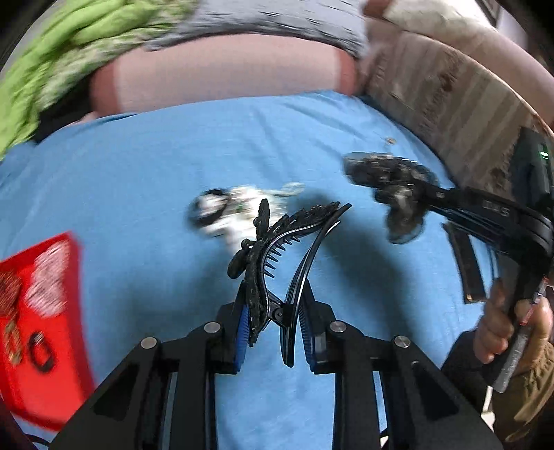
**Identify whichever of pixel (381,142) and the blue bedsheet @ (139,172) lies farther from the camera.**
Pixel (381,142)

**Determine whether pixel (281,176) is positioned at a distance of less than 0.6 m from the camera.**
Yes

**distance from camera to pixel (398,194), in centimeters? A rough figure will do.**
16 cm

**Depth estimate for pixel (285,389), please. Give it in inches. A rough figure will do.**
6 in

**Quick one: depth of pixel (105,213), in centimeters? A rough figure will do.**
22 cm

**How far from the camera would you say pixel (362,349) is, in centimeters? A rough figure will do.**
6 cm

